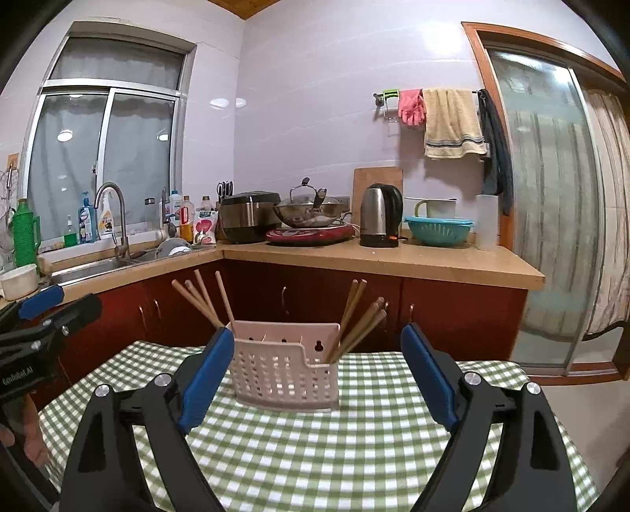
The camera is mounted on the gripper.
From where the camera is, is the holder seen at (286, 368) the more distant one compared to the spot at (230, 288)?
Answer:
no
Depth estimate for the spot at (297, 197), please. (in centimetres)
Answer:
93.6cm
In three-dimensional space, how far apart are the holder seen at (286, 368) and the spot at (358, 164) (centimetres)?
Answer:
111.7cm
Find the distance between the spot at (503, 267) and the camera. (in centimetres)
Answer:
50.7cm
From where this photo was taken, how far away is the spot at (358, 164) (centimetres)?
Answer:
118.0cm
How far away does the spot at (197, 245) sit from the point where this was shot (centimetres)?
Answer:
109.7cm
